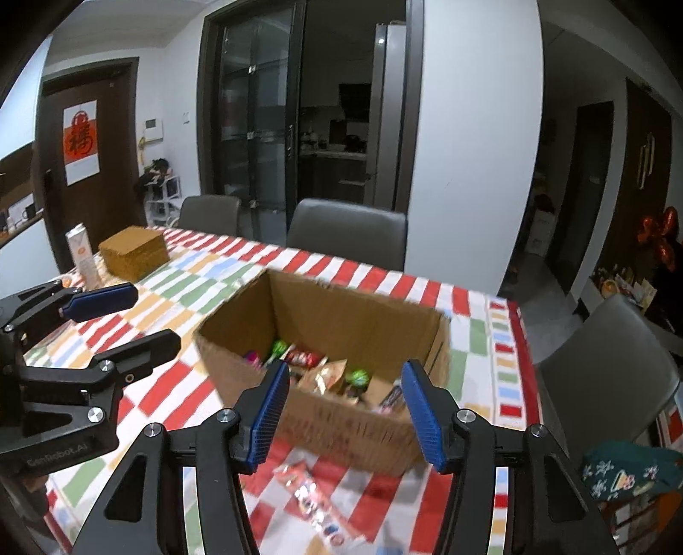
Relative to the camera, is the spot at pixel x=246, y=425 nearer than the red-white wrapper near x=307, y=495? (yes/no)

yes

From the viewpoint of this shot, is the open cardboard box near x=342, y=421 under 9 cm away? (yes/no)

no

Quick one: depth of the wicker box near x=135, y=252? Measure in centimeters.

52.8

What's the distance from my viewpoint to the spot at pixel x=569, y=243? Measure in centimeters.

208.4

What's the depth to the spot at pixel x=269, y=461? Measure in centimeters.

26.0

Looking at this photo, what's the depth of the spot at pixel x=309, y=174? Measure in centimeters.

329.0

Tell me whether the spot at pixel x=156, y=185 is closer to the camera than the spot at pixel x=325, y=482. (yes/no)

no

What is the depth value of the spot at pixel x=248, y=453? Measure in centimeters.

6.6

